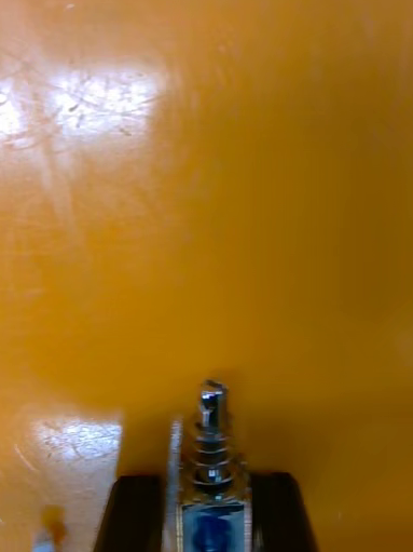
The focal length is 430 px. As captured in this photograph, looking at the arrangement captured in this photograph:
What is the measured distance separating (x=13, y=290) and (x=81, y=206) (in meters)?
0.021

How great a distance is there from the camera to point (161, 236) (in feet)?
0.256

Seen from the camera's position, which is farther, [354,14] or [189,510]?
[189,510]

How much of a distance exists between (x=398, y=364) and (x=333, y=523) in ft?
0.149

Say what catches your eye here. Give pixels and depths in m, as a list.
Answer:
- black lead [43,549]: 0.102 m

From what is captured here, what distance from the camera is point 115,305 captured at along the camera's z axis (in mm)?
82

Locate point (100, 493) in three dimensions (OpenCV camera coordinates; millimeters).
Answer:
(-25, 51, 97)

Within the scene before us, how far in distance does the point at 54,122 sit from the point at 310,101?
4.3 centimetres

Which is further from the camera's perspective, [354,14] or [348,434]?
[348,434]

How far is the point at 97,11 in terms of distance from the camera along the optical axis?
0.218ft

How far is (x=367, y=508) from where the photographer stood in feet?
0.329

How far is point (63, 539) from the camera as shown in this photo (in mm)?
102

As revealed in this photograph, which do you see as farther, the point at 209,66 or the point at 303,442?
the point at 303,442

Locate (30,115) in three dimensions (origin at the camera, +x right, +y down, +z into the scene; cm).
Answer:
(-2.9, -2.7, 7.1)

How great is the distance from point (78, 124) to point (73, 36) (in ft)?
0.043

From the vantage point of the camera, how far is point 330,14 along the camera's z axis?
0.067 metres

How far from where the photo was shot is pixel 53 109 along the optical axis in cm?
7.1

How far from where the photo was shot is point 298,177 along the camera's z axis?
2.96 inches
